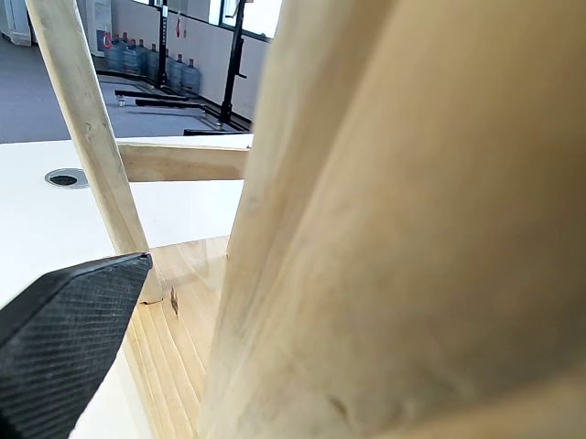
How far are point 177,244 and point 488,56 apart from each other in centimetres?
31.0

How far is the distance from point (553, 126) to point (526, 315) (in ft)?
0.216

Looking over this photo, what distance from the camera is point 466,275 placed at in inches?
4.02

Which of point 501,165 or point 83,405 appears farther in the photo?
point 501,165

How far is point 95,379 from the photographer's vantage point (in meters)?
0.071

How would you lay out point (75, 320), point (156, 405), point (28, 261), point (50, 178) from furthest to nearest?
point (50, 178), point (28, 261), point (156, 405), point (75, 320)

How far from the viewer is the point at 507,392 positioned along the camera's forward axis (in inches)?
4.11

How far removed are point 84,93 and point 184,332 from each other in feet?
0.548

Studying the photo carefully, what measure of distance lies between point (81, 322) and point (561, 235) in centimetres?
14.7

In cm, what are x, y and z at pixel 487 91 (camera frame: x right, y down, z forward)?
(6.7, -5.1, 9.5)

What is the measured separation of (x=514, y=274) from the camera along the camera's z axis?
9.9cm

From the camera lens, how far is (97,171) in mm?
152

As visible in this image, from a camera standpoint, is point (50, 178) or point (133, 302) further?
point (50, 178)

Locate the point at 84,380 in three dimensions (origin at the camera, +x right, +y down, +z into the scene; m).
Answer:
(-0.049, 0.033, 0.066)

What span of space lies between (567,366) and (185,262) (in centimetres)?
29.1

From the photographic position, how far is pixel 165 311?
21.4 centimetres

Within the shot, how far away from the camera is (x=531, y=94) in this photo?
0.092m

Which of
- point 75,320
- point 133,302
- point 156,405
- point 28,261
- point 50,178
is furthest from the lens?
point 50,178

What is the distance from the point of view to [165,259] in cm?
29.3

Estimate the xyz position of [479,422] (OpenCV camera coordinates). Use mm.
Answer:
(72, 70, 107)

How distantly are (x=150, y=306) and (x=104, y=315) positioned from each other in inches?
5.74

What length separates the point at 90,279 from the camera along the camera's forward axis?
67mm

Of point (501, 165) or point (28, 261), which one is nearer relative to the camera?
point (501, 165)
